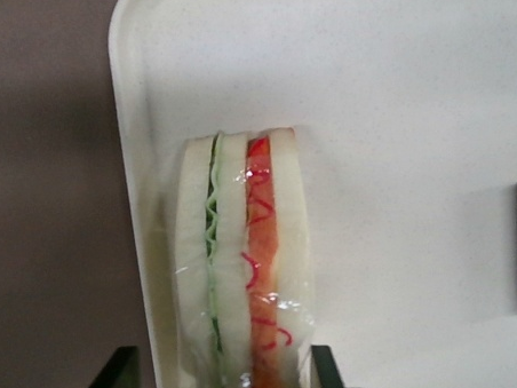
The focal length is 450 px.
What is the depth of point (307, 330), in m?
0.147
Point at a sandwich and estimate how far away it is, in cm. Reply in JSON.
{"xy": [241, 290], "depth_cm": 14.5}
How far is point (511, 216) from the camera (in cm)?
22.5
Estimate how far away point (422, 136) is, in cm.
20.7
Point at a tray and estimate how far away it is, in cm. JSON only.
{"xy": [419, 61], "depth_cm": 19.7}
